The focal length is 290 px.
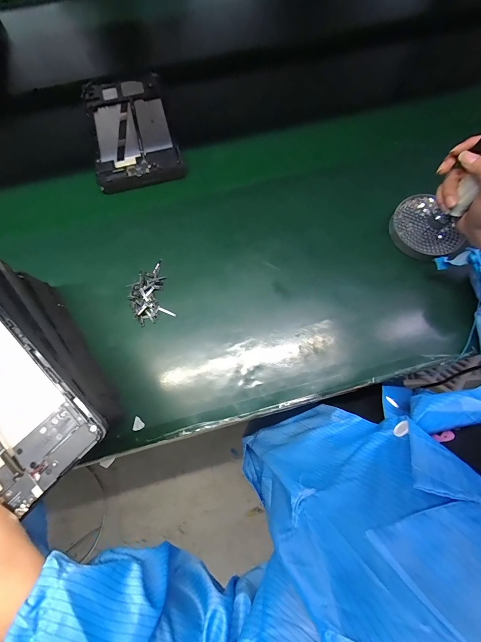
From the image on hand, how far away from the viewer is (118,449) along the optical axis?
409 millimetres

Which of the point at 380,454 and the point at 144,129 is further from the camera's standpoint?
the point at 144,129

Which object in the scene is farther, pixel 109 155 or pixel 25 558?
pixel 109 155

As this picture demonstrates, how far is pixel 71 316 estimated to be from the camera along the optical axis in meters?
0.456

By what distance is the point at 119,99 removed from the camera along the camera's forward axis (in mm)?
558

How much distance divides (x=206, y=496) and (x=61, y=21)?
1680 mm

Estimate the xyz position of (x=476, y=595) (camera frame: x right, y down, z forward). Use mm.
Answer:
(105, 122, 130)

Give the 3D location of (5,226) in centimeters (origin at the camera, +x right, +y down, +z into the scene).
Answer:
(-42.7, -17.2, 53.1)

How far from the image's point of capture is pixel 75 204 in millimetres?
557

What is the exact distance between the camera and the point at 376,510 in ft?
0.736

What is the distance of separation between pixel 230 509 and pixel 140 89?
1231 millimetres

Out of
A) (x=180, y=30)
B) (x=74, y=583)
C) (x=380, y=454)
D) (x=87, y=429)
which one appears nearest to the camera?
(x=74, y=583)

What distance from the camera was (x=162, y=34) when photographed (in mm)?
970

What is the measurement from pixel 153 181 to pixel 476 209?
496mm

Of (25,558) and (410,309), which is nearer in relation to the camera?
(25,558)

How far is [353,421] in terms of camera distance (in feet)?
1.255

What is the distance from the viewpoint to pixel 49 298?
0.430 m

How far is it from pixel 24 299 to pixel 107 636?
331mm

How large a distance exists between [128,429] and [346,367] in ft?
1.073

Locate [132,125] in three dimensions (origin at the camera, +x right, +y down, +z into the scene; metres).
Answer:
(-0.203, -0.367, 0.549)

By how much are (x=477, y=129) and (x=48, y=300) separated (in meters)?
0.974

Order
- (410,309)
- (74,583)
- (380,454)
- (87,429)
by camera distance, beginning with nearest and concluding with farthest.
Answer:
1. (74,583)
2. (87,429)
3. (380,454)
4. (410,309)

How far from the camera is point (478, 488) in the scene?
0.565ft
